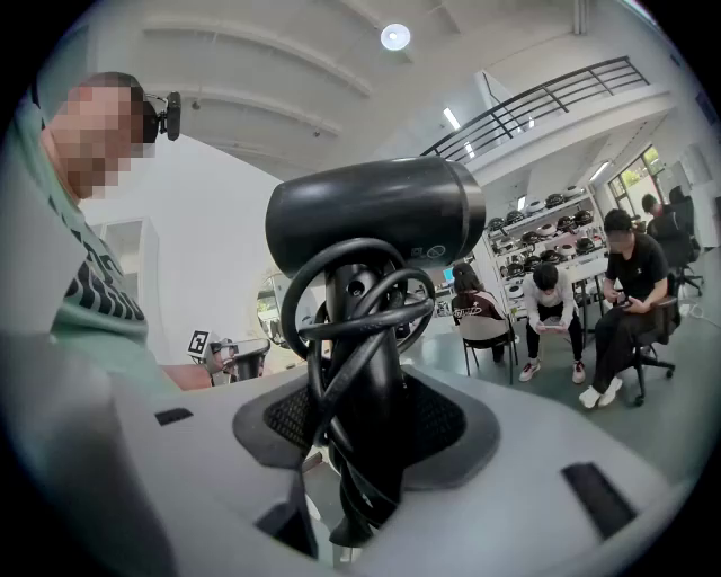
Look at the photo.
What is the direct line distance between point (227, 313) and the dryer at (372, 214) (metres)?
1.215 metres
